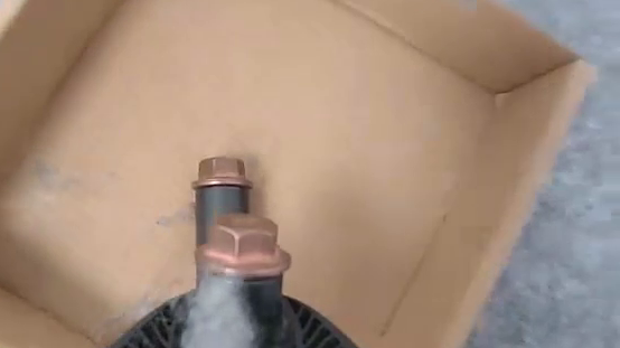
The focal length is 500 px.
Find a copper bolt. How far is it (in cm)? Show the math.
Location: (215, 170)
Edge pixels: (198, 172), (245, 171)
Size in pixels = √((245 − 198)² + (172 − 171)²) = 47 px
Actual size ≈ 1.7 cm
Distance from the camera = focal length × actual size ÷ size in pixels = 500 × 1.7 ÷ 47 = 18.1 cm
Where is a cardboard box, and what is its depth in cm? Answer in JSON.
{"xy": [394, 111], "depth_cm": 20.8}
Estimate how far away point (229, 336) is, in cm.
11.0
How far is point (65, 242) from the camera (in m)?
0.191
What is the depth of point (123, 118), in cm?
19.9
